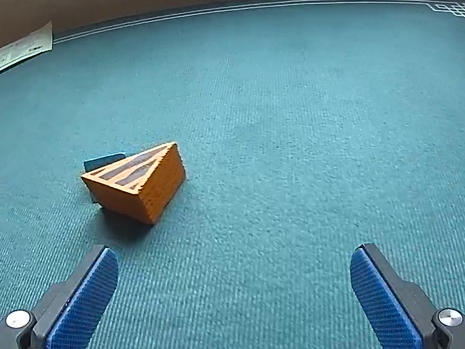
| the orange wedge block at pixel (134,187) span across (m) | 0.040 |
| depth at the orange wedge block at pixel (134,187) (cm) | 17.1 |
